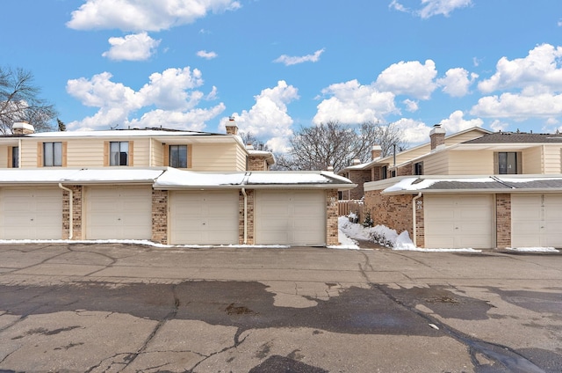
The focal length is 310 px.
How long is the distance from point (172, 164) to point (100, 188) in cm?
398

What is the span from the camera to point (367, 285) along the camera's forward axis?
22.7 feet

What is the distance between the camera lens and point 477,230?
1241cm

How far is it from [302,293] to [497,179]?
11251mm

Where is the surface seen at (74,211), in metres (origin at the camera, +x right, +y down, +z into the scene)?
(-8.60, 1.04, 12.77)

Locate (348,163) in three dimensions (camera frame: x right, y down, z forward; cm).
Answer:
(928, -321, 4241)

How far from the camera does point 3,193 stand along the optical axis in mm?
13031

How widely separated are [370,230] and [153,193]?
10412mm

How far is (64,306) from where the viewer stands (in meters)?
5.39

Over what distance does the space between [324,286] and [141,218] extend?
910 cm

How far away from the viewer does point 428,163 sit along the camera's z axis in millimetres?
17828

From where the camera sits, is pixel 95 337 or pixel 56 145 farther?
pixel 56 145

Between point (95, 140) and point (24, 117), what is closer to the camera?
point (95, 140)

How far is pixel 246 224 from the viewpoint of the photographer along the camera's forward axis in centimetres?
1225

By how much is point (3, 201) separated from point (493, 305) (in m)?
17.4

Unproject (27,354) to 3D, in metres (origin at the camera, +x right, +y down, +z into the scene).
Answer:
(-3.08, 2.04, 3.73)

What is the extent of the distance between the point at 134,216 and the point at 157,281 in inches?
264

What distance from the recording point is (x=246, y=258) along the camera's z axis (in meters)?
9.93

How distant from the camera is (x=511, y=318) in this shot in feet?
16.5

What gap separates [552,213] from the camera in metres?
12.4

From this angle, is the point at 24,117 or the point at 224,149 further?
the point at 24,117

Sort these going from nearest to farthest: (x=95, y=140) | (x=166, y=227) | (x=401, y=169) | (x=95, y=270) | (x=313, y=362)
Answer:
(x=313, y=362) → (x=95, y=270) → (x=166, y=227) → (x=95, y=140) → (x=401, y=169)

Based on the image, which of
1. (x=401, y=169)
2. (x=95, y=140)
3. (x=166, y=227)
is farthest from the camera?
(x=401, y=169)
